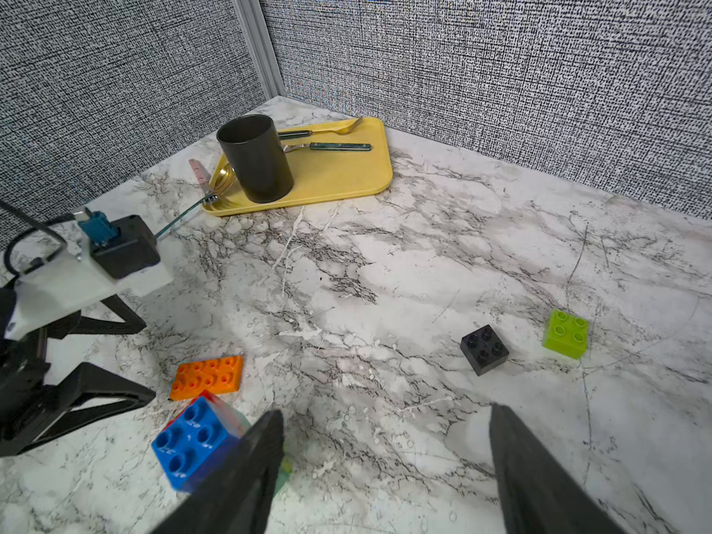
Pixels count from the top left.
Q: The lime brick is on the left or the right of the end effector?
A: right
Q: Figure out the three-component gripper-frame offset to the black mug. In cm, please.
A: 19.5 to the left, 2.2 up, 37.2 forward
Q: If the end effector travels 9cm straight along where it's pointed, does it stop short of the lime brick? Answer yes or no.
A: Yes.
